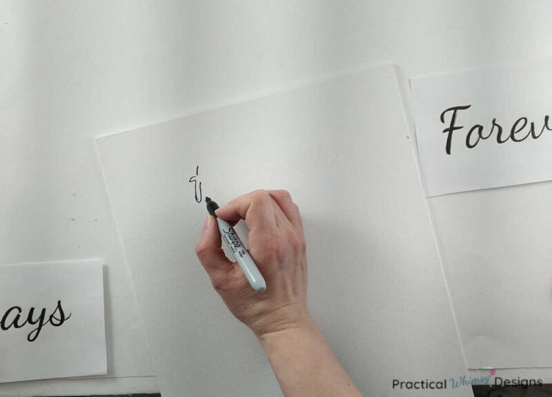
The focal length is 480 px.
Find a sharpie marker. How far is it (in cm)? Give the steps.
Pixel: (238, 249)
Endpoints: (205, 197), (263, 291)
Size in pixels = √((263 − 205)² + (291 − 197)²) = 110 px
Actual size ≈ 10.6 cm
Depth = focal length × actual size ÷ size in pixels = 480 × 10.6 ÷ 110 = 46.3 cm
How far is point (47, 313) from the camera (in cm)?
56.2
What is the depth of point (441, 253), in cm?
51.6
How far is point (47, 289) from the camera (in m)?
0.559
